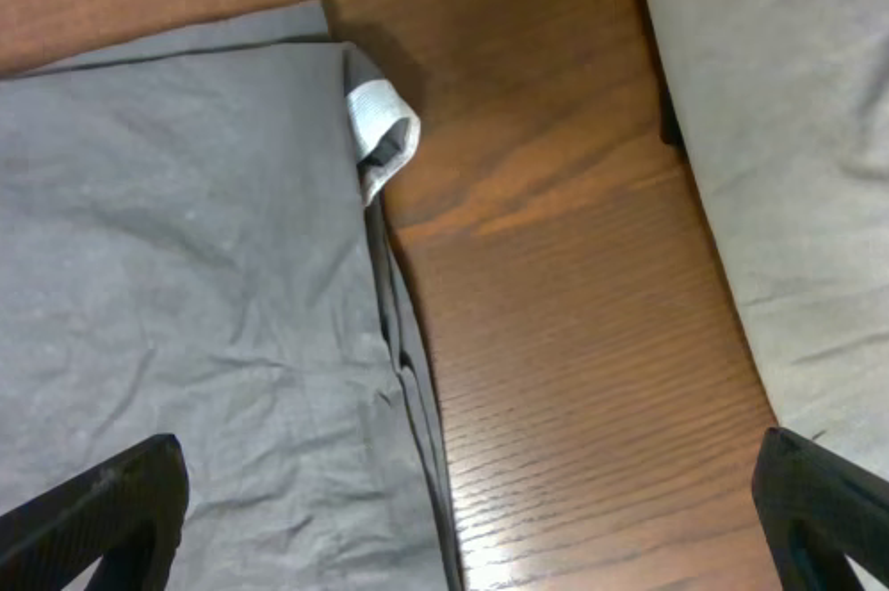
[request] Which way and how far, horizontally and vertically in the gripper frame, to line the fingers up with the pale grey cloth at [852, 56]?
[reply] Right: 15.3 cm, up: 5.4 cm
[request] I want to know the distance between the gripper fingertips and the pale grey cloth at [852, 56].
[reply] Approximately 23.5 cm
